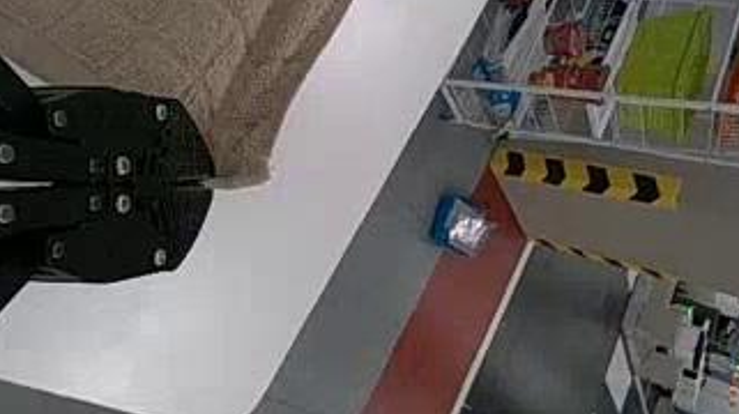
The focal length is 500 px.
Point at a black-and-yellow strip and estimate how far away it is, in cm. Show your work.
Position in the image: (627, 185)
Edges: (494, 161), (677, 194)
Size in the image = √((677 − 494)² + (194 − 161)²) = 186 px
Actual size ≈ 78.7 cm
Distance from the camera = focal length × actual size ÷ size in the image = 500 × 78.7 ÷ 186 = 211.6 cm
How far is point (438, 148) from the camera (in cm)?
205.3
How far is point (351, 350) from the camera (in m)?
1.87
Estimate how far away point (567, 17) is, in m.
2.39
